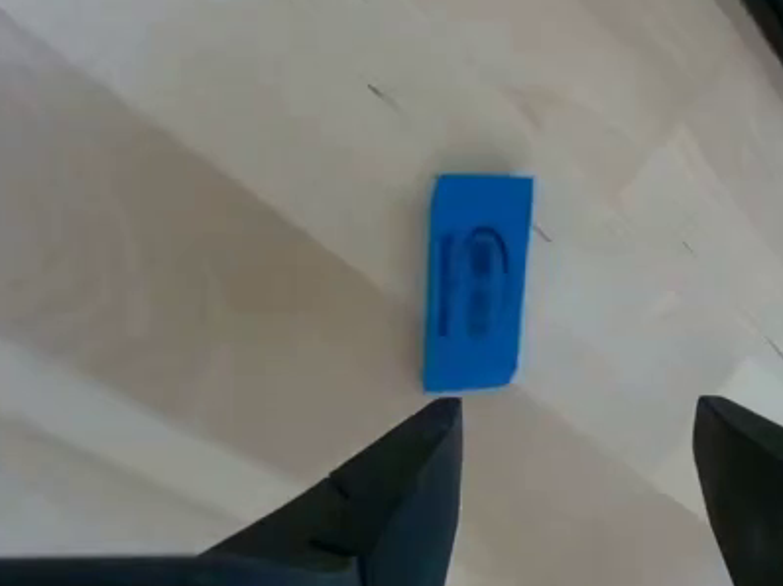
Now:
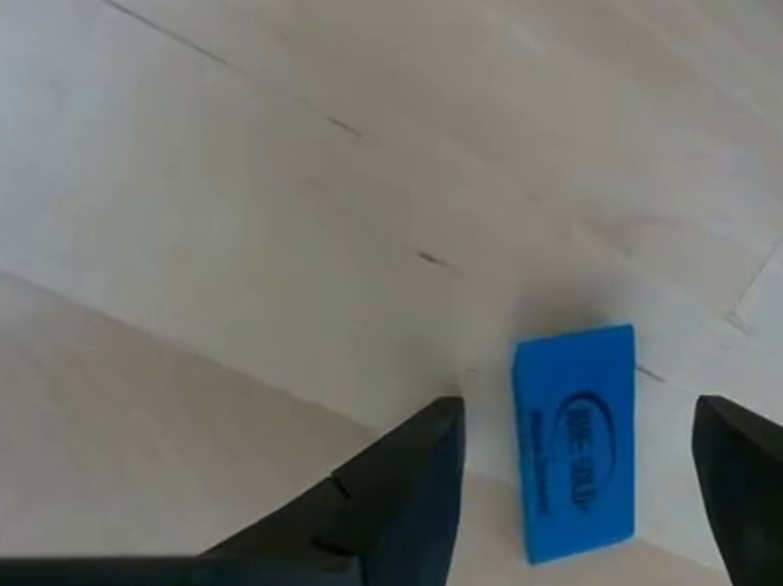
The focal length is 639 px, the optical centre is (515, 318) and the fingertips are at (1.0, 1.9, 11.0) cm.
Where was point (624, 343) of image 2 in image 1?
[524, 193]
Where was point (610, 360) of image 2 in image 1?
[512, 207]
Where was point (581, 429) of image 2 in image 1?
[482, 264]
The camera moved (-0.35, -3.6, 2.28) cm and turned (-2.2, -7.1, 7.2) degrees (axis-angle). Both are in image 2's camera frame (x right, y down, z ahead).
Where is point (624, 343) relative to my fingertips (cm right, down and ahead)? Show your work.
Match in image 1: (524, 193)
Lens distortion: small
Corrected for the turn = (524, 193) rotated by (2.2, 7.1, -7.2) degrees = (586, 161)
Shift in y = 161 - 343 = -182 px
Pixels from centre = 161 - 318 = -157 px
Depth = (focal length * move down - pixels from centre * move ahead) / shift = (639 * (-3.6) - (-157) * 2.28) / (-182) = (-2300.4 - (-357.96)) / (-182) = -1942.44 / (-182) = 10.7 cm
Right of the camera = (x - centre x) * depth / focal length = (624 - 515) * 10.7 / 639 = 1.8 cm
Down from the camera = (y - centre y) * depth / focal length = (343 - 318) * 10.7 / 639 = 0.4 cm
From the fingertips = (right, down, depth) - fingertips = (1.8, 0.4, 10.7) - (1.0, 1.9, 11.0) = (0.8, -1.5, -0.3) cm
Is that point where the fingertips would close? maybe
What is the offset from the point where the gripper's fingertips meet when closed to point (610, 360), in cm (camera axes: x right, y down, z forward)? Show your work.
Match in image 1: (512, 207)
Lens distortion: small
Corrected for the turn = (512, 207) rotated by (2.2, 7.1, -7.2) degrees = (576, 177)
Shift in y = 177 - 360 = -183 px
Pixels from centre = 177 - 318 = -141 px
Depth = (focal length * move down - pixels from centre * move ahead) / shift = (639 * (-3.6) - (-141) * 2.28) / (-183) = (-2300.4 - (-321.48)) / (-183) = -1978.92 / (-183) = 10.8 cm
Right of the camera = (x - centre x) * depth / focal length = (610 - 515) * 10.8 / 639 = 1.6 cm
Down from the camera = (y - centre y) * depth / focal length = (360 - 318) * 10.8 / 639 = 0.7 cm
From the fingertips = (right, down, depth) - fingertips = (1.6, 0.7, 10.8) - (1.0, 1.9, 11.0) = (0.6, -1.2, -0.2) cm
Is that point where the fingertips would close? maybe
